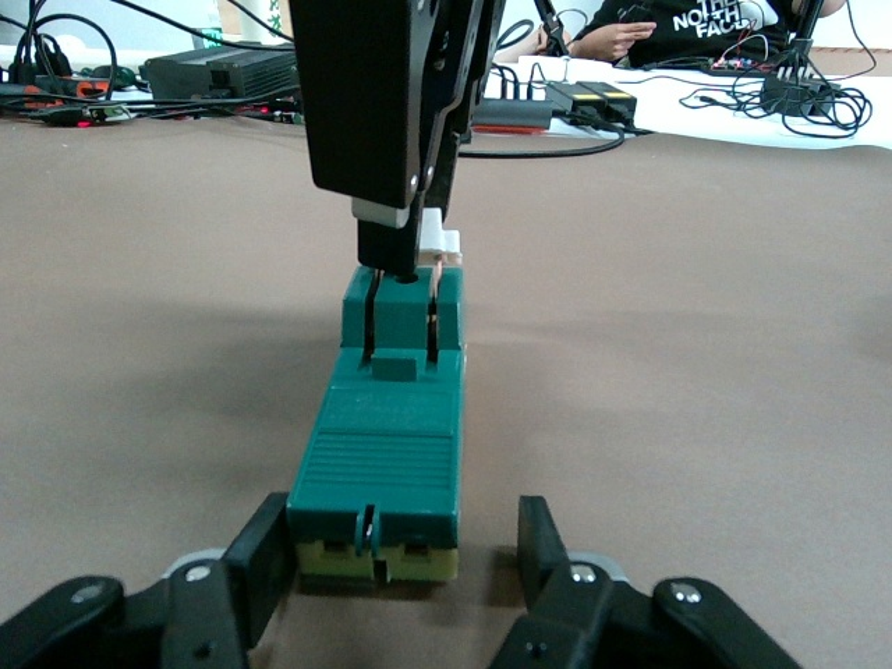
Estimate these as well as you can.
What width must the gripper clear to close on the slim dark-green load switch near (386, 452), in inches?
1.7in
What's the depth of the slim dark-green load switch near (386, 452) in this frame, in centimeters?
14.8cm
